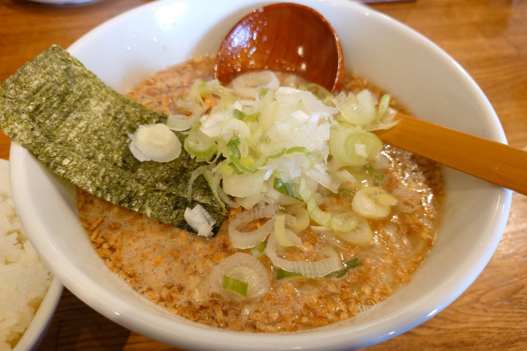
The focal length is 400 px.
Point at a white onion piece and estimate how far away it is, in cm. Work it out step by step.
Location: (303, 265)
Endpoints: (263, 251), (339, 269)
Size in the image = sqrt((339 - 263)**2 + (269 - 251)**2) = 78 px
Real size ~ 3.1 cm
Depth = focal length * real size / size in the image = 400 * 3.1 / 78 = 15.9 cm
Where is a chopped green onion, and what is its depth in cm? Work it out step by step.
Location: (349, 148)
Endpoints: (329, 146), (382, 147)
Size in the image = sqrt((382 - 329)**2 + (147 - 146)**2) = 53 px
Real size ~ 2.4 cm
Depth = focal length * real size / size in the image = 400 * 2.4 / 53 = 18.1 cm
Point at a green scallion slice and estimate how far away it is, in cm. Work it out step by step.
Location: (345, 268)
Endpoints: (326, 277), (360, 260)
Size in the image = sqrt((360 - 326)**2 + (277 - 260)**2) = 38 px
Real size ~ 1.6 cm
Depth = focal length * real size / size in the image = 400 * 1.6 / 38 = 16.8 cm
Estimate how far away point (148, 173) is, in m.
0.181
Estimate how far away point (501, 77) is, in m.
0.266
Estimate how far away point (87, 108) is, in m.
0.180
